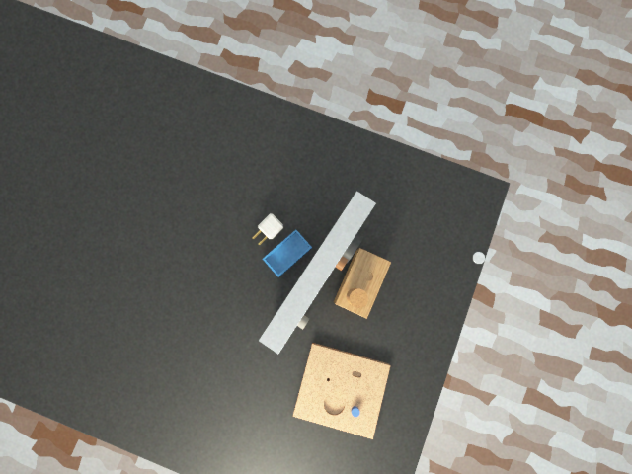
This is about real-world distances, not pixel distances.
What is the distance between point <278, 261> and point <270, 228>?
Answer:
Approx. 5.1 cm.
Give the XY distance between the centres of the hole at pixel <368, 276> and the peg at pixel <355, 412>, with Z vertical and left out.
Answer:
Approx. 18.6 cm.
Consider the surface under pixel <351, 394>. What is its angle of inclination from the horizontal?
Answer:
Approx. 0 degrees.
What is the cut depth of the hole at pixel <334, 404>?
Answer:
Approx. 0.5 cm.
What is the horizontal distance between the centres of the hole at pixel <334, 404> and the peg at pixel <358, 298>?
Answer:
Approx. 15.2 cm.
